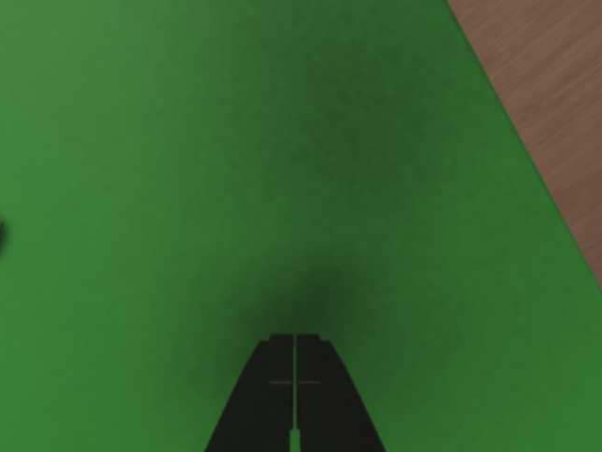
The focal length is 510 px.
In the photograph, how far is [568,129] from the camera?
1.140 metres

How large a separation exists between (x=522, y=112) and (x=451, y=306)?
3.346 feet

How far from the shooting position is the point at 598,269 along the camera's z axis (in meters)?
1.366

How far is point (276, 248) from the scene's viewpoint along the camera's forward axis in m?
0.177

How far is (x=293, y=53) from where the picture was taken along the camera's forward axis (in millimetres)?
148

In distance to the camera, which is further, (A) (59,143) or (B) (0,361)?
(B) (0,361)

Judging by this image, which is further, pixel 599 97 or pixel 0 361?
pixel 599 97

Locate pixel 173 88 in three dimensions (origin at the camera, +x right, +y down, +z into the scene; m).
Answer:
(-0.037, -0.040, 0.145)

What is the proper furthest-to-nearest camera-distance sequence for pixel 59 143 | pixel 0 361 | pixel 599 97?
pixel 599 97
pixel 0 361
pixel 59 143

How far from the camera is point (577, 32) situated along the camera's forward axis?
103.5cm

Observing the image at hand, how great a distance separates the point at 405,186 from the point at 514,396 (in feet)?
0.439

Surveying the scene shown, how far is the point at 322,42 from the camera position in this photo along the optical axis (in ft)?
0.486

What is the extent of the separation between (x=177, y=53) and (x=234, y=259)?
7.0cm

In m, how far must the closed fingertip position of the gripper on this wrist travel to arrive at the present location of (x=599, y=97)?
1.240

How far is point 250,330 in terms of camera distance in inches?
7.57

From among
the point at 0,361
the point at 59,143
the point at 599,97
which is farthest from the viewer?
the point at 599,97

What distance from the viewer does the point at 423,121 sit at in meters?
0.166

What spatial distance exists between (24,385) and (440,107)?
175 millimetres

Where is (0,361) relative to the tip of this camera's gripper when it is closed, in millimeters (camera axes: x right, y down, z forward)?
(-103, 18, 62)

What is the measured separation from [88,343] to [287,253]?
0.078 meters

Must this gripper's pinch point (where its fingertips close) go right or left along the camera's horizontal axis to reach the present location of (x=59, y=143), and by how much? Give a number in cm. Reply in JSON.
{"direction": "left", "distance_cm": 6.8}

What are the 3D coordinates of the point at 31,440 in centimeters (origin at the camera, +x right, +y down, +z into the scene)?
(-10.4, 8.3, 19.6)

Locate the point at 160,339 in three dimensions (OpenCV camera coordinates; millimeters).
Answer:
(-52, 42, 186)

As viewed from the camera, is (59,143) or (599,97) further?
(599,97)

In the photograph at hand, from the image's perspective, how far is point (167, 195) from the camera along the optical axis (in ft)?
0.526

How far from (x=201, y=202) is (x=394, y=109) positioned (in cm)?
6.9
